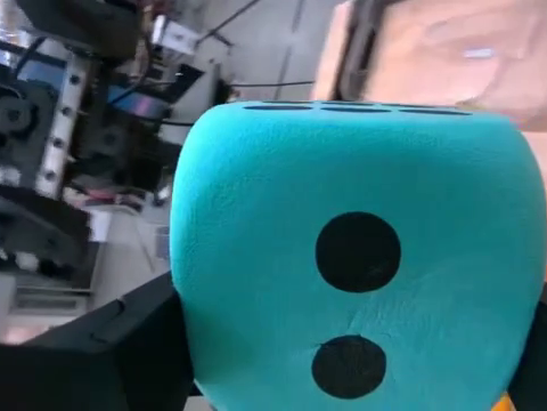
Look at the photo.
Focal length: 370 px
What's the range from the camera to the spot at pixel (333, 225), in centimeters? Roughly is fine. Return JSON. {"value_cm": 7}
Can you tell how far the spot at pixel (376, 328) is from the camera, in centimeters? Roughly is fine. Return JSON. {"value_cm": 8}
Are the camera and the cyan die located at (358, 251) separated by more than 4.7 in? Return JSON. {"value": false}
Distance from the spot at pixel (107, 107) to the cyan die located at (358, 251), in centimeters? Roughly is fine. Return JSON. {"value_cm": 23}
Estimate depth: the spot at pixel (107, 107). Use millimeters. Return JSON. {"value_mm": 252}
